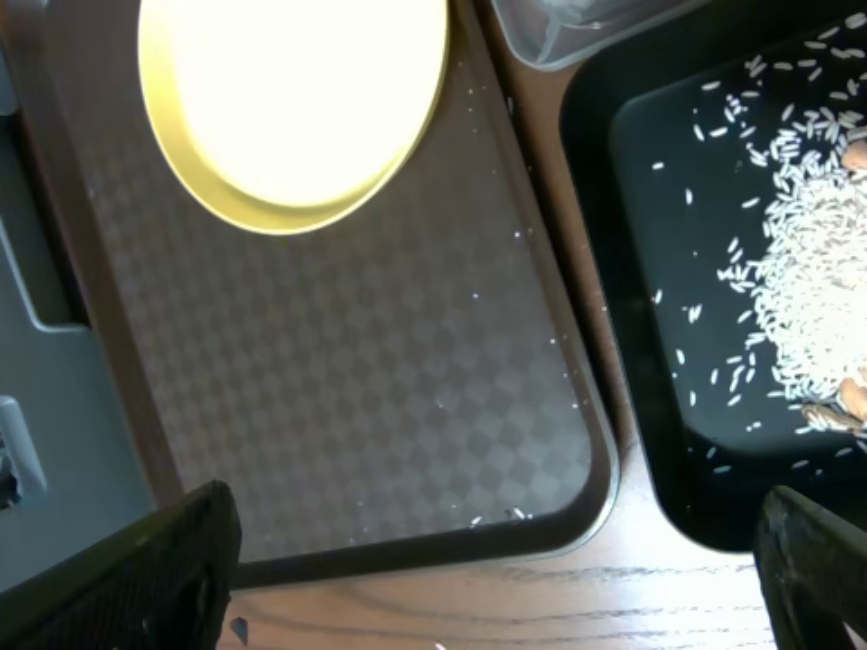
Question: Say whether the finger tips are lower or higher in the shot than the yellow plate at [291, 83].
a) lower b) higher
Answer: a

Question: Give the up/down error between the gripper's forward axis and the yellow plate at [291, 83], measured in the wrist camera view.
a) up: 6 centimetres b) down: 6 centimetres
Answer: a

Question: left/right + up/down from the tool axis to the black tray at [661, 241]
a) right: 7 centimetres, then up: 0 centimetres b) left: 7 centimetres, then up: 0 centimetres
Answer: a

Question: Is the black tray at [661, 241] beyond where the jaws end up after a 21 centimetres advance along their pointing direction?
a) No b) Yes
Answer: a

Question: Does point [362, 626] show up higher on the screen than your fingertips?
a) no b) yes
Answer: a

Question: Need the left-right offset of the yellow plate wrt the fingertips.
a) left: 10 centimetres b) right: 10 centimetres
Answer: a

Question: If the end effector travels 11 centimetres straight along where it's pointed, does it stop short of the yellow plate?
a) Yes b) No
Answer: a

